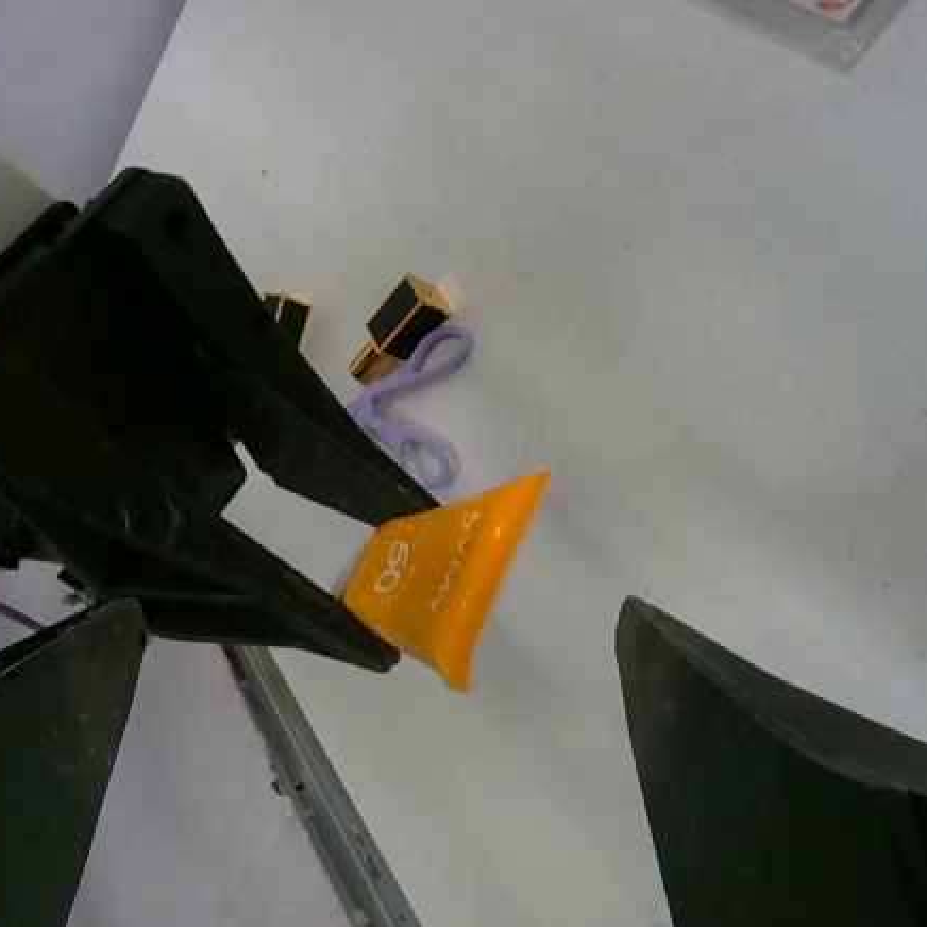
How far in front of the tool tip does the orange tube sit along the tool axis, ignoring sideways offset, in centimetres?
2.2 centimetres
